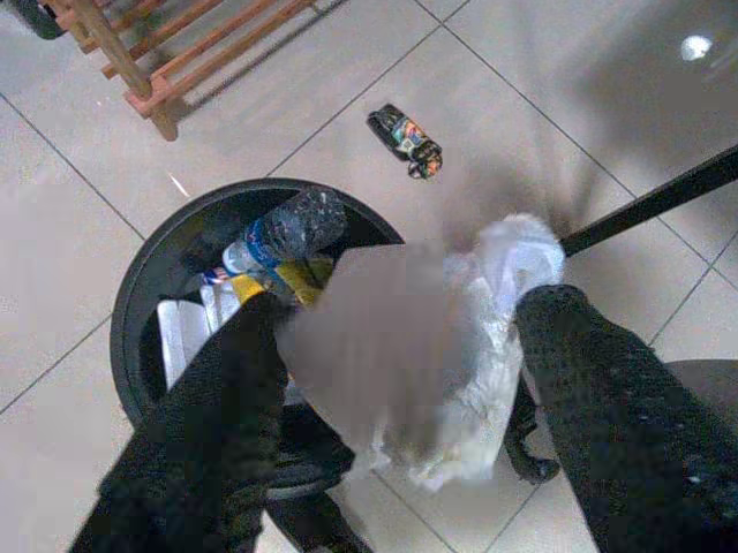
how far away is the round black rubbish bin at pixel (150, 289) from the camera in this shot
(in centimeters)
around 40.8 centimeters
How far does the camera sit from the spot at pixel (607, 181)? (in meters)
around 0.735 meters
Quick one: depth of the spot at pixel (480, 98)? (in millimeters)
around 742 millimeters
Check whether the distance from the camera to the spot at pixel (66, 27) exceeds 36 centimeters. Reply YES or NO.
YES
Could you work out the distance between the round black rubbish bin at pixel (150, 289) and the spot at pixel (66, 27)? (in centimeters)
around 46.5 centimeters
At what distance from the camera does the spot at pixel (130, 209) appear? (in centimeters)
around 65.8 centimeters
